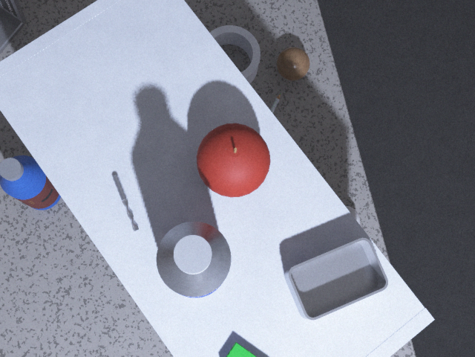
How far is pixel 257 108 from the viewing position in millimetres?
653

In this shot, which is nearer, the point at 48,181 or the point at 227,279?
the point at 227,279

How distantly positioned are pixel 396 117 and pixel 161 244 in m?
1.582

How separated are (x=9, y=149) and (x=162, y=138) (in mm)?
460

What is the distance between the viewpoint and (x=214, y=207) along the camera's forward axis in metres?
0.627

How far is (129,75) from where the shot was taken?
2.142ft

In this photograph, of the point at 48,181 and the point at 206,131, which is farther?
the point at 48,181

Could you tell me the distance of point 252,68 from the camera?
3.249ft

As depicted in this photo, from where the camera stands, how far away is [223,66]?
661mm

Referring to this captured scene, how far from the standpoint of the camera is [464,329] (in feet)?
5.976

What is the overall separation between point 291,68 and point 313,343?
0.524 metres

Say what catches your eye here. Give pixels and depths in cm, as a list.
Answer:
- bottle (27, 182): 84.2 cm

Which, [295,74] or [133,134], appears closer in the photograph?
[133,134]

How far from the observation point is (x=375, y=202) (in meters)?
1.889

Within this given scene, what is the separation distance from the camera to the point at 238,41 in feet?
3.375

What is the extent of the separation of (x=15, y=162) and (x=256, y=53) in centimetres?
42.6

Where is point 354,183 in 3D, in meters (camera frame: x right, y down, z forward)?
(0.199, 0.008, 1.008)

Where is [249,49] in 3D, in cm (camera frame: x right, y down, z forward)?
(2.0, -22.3, 102.4)
